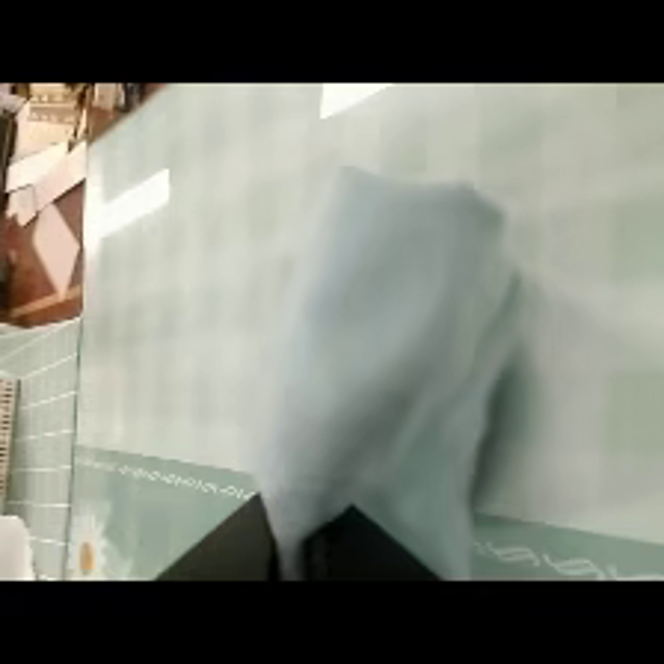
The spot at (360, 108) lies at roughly 0.44 metres from the camera.
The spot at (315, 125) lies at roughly 0.48 metres from the camera.
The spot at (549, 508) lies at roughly 0.33 metres from the camera.
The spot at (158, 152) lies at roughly 0.66 metres from the camera.
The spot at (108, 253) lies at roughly 0.74 metres from the camera.
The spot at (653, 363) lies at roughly 0.30 metres from the camera.
